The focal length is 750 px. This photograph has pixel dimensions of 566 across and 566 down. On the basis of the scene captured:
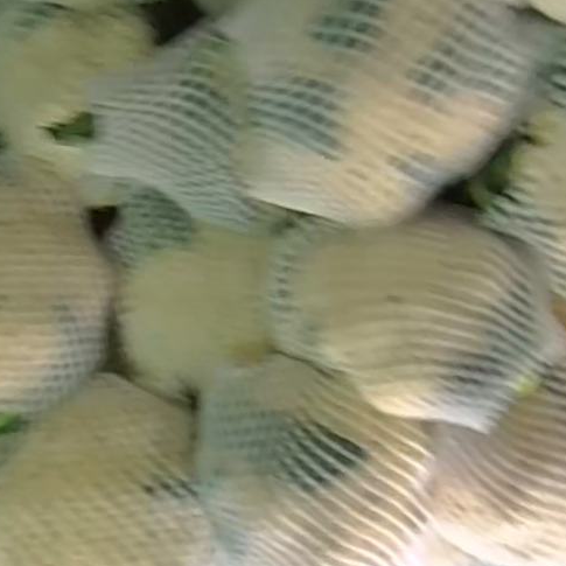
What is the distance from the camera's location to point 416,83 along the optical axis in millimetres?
514

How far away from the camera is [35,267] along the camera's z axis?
2.038 ft

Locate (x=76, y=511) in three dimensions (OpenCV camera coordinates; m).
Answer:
(-0.172, 0.191, 0.609)

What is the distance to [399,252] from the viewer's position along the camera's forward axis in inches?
24.08

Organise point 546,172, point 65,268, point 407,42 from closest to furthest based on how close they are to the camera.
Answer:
point 407,42
point 546,172
point 65,268

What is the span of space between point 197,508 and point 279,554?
82mm

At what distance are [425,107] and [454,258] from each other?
5.22 inches

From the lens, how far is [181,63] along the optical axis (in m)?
0.578

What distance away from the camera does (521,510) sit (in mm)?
615

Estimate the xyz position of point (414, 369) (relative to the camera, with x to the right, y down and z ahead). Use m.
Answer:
(0.101, 0.067, 0.587)

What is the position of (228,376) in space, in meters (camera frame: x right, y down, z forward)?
(-0.048, 0.081, 0.646)

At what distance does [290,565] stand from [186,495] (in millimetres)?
106

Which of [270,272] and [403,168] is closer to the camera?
[403,168]

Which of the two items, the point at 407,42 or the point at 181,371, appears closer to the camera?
the point at 407,42

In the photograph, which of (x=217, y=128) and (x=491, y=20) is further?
(x=217, y=128)

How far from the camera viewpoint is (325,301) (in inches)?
24.77

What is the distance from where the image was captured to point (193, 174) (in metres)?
0.597

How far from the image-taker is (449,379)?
583mm

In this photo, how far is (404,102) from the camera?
51.8cm

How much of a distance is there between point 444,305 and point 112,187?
1.014ft

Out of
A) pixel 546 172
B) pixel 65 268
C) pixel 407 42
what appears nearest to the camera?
pixel 407 42

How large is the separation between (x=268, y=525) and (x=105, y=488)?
0.140m

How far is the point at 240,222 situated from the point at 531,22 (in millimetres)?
263
